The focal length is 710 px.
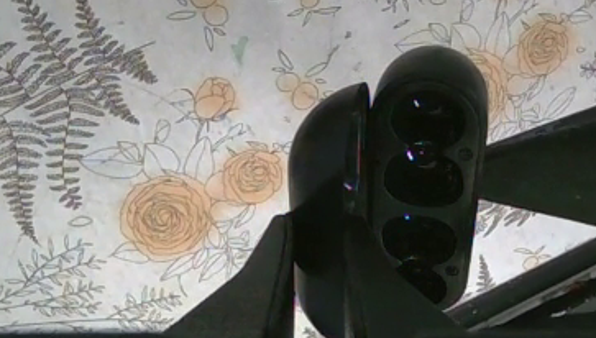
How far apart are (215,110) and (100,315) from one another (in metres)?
0.11

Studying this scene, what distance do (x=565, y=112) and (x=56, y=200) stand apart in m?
0.24

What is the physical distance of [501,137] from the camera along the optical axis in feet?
1.10

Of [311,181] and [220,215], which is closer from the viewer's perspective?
[311,181]

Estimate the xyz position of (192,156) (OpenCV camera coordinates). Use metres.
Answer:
(-0.044, -0.006, 0.306)

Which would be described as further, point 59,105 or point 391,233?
point 59,105

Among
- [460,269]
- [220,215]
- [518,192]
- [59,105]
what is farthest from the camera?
[220,215]

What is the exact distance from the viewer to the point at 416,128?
141mm

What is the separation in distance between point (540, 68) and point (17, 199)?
239 mm

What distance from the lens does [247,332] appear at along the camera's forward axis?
84 mm

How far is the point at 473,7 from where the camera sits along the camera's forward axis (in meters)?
0.31

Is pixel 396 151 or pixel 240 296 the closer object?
pixel 240 296

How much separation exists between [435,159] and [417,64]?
0.02 metres

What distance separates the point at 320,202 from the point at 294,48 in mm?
167

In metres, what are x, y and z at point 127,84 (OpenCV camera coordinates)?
(-0.069, -0.034, 0.288)

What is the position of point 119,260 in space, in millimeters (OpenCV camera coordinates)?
(-78, 40, 317)

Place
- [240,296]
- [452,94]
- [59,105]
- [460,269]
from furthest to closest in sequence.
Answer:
1. [59,105]
2. [460,269]
3. [452,94]
4. [240,296]

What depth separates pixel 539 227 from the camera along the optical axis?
0.36 m

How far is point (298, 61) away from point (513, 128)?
0.11 m

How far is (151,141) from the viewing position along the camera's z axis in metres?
0.30

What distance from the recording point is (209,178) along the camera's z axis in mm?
311

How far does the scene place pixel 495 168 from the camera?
17.7cm

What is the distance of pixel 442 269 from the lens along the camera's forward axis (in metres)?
0.16
